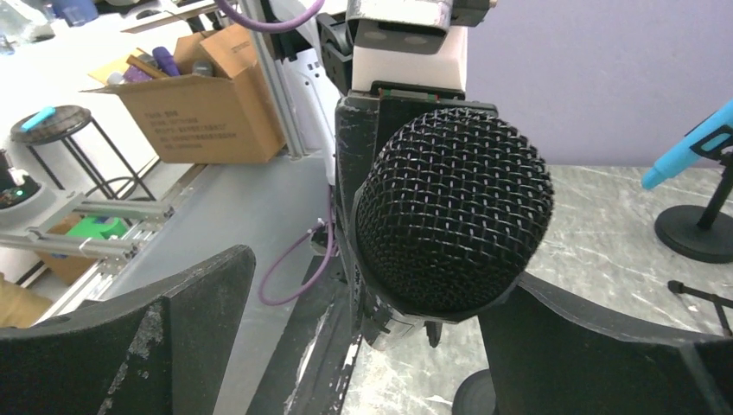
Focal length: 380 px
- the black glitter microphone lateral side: right
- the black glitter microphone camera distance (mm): 78
